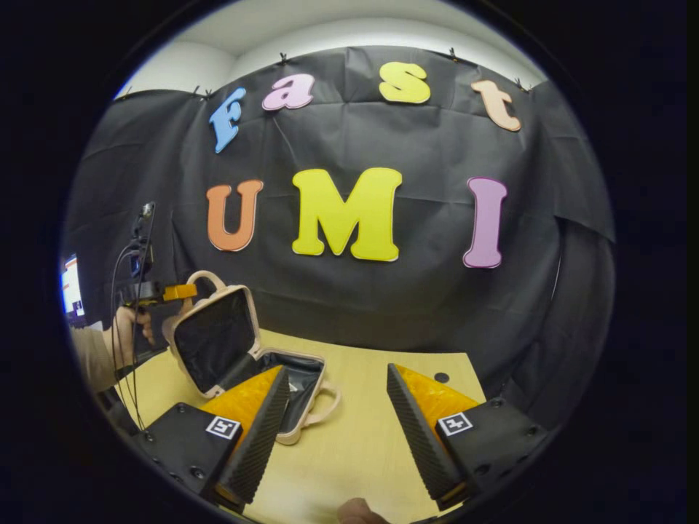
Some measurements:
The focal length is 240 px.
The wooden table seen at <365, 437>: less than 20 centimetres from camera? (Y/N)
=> N
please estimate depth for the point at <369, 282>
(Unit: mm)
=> 778 millimetres
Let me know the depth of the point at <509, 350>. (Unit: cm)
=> 74.9 centimetres
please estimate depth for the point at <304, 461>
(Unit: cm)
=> 32.7 centimetres
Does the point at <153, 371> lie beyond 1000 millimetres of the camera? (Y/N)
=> N
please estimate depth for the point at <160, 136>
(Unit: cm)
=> 85.1 centimetres
